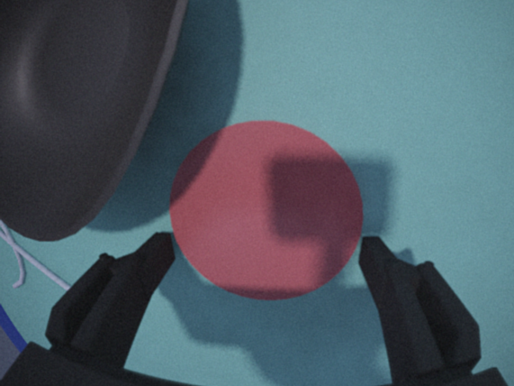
### Is the gap between the fingertips and the bowl seen at x=78, y=91 smaller than 10 centimetres? Yes or no?
no

### How far is the coaster seen at x=266, y=210 from my fingertips? (in centimetres)
approximately 2.1 centimetres

### How far forward of the tool tip is point x=113, y=221, along the tool axis? (in centimetres)
approximately 0.6 centimetres

### How far in front of the tool tip does point x=95, y=246 sit along the approach axis, ignoring sideways offset? (in centimetres)
approximately 0.6 centimetres

### how far is point x=104, y=240 in front of gripper along the direction its pointing
(in centimetres)
approximately 0.6 centimetres

### Operator question: how far should I jog the arm left/right and up/down to center on point x=113, y=221? (in centimetres)
left 8.6 centimetres, up 1.1 centimetres

